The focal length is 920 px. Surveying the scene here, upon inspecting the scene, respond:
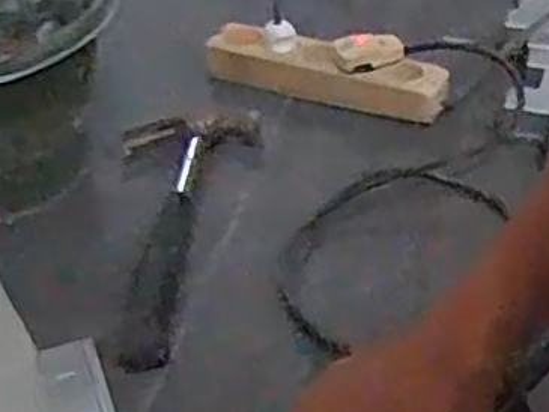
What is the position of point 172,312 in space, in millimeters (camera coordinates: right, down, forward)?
(-76, 79, 709)

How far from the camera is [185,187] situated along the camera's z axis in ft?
2.619

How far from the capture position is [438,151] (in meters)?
0.819

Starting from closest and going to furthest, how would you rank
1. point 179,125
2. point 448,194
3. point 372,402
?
point 372,402
point 448,194
point 179,125

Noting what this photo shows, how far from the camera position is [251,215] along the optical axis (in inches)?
30.85

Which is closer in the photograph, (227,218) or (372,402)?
(372,402)

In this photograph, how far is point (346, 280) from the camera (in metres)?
0.724

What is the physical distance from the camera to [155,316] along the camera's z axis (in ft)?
2.309

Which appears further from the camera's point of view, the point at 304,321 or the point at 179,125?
the point at 179,125

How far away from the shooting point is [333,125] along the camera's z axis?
873mm

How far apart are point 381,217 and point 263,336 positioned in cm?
15.5

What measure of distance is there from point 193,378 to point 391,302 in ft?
0.518

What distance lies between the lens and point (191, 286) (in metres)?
0.732

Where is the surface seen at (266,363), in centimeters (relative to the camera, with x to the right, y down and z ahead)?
(-0.4, 11.1, 66.2)

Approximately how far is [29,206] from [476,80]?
0.427 m

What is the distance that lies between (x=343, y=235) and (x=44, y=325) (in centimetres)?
24.1

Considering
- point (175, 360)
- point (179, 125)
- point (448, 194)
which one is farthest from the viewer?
point (179, 125)

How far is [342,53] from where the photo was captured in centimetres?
88.7

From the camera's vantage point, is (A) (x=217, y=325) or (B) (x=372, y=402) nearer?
(B) (x=372, y=402)

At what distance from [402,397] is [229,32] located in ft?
2.009

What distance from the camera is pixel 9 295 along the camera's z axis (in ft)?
2.392

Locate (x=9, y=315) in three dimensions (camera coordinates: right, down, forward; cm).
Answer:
(-19.5, 8.0, 71.3)

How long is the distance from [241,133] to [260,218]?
0.113 m
